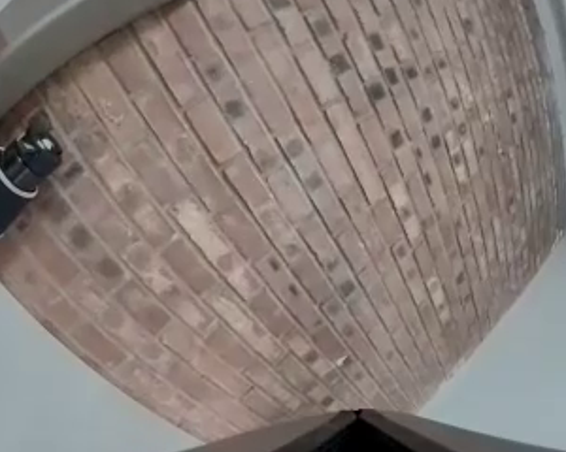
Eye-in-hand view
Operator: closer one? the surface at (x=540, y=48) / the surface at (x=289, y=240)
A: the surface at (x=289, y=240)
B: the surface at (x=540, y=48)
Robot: A: the surface at (x=289, y=240)
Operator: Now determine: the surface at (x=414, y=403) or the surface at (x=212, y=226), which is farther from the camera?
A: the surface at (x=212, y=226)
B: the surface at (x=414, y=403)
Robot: B: the surface at (x=414, y=403)
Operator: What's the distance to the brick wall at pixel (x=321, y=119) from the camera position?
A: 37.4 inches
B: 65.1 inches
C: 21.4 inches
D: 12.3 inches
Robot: C: 21.4 inches
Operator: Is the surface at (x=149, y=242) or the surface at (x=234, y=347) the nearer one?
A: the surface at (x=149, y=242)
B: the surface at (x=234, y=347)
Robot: A: the surface at (x=149, y=242)
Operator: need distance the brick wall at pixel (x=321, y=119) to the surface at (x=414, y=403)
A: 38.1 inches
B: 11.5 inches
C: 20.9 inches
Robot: A: 38.1 inches
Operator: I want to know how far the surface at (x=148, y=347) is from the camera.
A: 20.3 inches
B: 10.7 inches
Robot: A: 20.3 inches
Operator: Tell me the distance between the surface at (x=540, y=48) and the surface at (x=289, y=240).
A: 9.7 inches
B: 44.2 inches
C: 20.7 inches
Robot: B: 44.2 inches
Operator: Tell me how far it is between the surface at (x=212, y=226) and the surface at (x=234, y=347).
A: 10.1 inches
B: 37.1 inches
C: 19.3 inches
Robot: A: 10.1 inches
